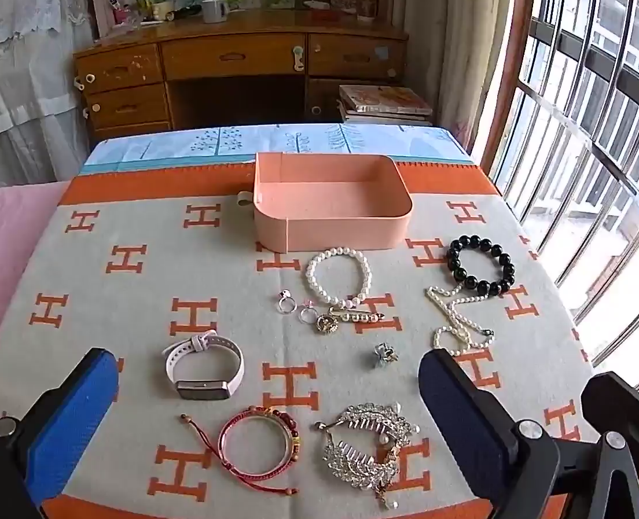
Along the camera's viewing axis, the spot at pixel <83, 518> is 0.176m out.
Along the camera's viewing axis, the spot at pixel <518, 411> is 0.273m out.
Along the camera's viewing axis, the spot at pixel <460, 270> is 0.371m out.
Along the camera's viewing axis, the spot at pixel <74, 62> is 0.978m out.
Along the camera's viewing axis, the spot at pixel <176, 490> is 0.211m out.
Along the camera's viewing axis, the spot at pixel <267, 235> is 0.372m out.
